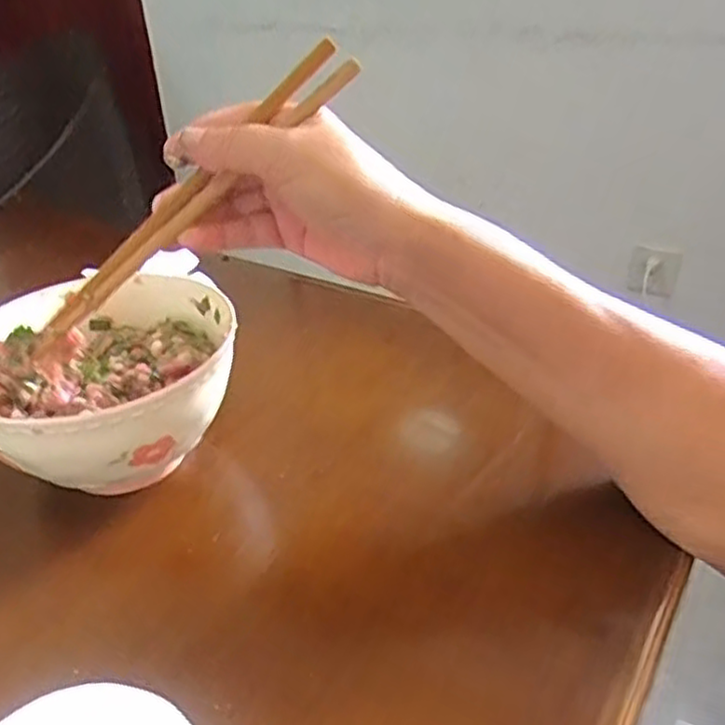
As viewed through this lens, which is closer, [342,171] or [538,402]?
[342,171]

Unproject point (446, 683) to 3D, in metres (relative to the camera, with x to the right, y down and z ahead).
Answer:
(0.034, 0.130, 0.291)

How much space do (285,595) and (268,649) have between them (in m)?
0.030

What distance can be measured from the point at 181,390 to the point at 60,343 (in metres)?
0.075

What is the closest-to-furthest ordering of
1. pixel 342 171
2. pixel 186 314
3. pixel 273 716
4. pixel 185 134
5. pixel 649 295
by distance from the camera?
pixel 273 716
pixel 342 171
pixel 185 134
pixel 186 314
pixel 649 295

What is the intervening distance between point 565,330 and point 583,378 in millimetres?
25

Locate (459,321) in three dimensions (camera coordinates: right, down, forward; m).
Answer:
(0.047, -0.020, 0.348)

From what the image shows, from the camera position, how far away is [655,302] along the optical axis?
5.210 feet

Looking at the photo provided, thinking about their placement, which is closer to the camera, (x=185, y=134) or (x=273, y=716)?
(x=273, y=716)

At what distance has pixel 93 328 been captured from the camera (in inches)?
17.69

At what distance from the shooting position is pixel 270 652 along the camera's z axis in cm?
31.1

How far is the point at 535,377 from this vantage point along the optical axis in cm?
34.5

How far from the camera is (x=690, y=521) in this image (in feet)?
1.100

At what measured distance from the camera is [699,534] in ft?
1.099

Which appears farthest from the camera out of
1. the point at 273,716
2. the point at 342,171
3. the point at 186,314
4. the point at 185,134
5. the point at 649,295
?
the point at 649,295

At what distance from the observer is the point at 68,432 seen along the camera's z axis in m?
0.326

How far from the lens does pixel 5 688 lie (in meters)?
0.308

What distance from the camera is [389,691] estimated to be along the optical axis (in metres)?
0.288

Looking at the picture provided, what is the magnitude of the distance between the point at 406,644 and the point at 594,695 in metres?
0.077

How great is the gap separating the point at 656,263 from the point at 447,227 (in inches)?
47.83

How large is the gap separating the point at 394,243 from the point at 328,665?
186 mm

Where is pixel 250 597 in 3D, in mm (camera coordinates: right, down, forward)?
(-53, 111, 338)

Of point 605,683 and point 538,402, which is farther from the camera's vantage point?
point 538,402
